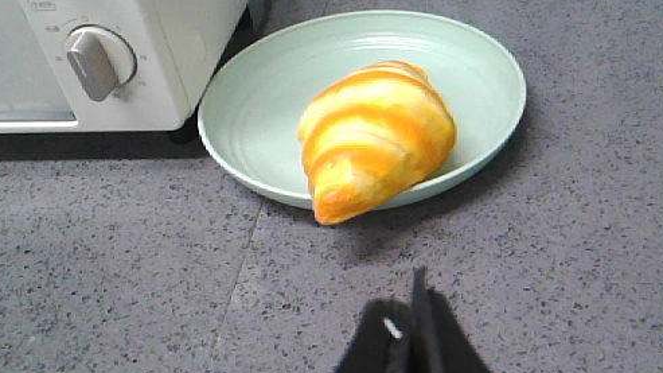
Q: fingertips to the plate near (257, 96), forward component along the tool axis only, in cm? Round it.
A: About 32 cm
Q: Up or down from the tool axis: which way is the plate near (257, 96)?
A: Down
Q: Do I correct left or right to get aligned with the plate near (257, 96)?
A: Left
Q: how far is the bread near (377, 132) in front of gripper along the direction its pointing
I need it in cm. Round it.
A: About 20 cm
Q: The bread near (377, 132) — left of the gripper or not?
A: Yep
